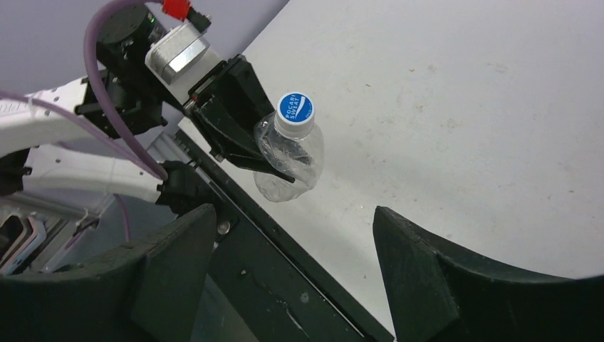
Query: Given a maximum fingertip travel of 0.2 meters, is the labelled bottle within reach of the gripper? Return a boolean.
Result: true
Query: Is the lateral offset of the white cap at column 294, row 117 from the gripper's approach axis more than 0.01 meters? Return a boolean.
Result: true
